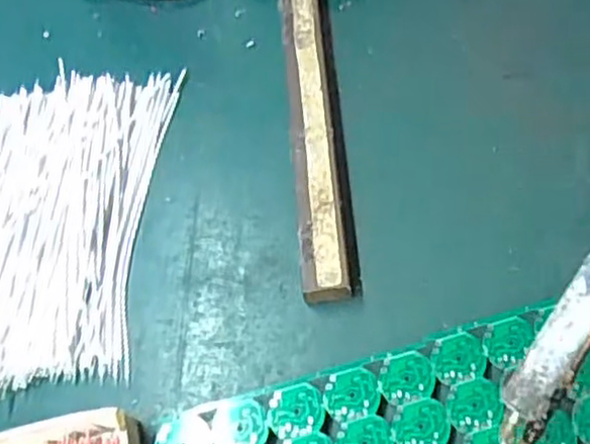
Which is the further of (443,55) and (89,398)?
(443,55)

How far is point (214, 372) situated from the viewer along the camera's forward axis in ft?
0.950

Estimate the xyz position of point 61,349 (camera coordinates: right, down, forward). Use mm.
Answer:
(-94, 51, 296)

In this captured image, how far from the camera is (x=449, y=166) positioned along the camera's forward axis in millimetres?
316

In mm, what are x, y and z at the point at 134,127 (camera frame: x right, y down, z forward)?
(-77, -47, 343)

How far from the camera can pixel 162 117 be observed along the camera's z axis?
34.6cm

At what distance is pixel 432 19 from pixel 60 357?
0.788ft

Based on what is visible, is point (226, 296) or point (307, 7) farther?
point (307, 7)

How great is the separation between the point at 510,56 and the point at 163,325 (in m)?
0.215

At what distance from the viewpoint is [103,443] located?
0.882 ft

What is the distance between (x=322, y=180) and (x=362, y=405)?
97 millimetres

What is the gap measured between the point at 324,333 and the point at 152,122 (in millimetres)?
137

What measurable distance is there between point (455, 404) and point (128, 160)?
186 mm

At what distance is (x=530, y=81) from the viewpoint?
13.03 inches

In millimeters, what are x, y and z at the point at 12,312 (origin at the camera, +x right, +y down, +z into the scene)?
(-115, 36, 302)

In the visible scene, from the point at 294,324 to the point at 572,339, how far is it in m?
0.127

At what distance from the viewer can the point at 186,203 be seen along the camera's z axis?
0.326m

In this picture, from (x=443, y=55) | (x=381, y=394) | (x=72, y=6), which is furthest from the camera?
(x=72, y=6)

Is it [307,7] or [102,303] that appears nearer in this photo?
[102,303]

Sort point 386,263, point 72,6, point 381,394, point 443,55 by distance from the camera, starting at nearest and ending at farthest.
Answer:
1. point 381,394
2. point 386,263
3. point 443,55
4. point 72,6

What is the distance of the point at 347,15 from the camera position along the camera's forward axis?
0.363 meters

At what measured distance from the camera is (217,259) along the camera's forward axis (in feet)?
1.023

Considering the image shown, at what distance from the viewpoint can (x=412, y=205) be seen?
1.021 feet
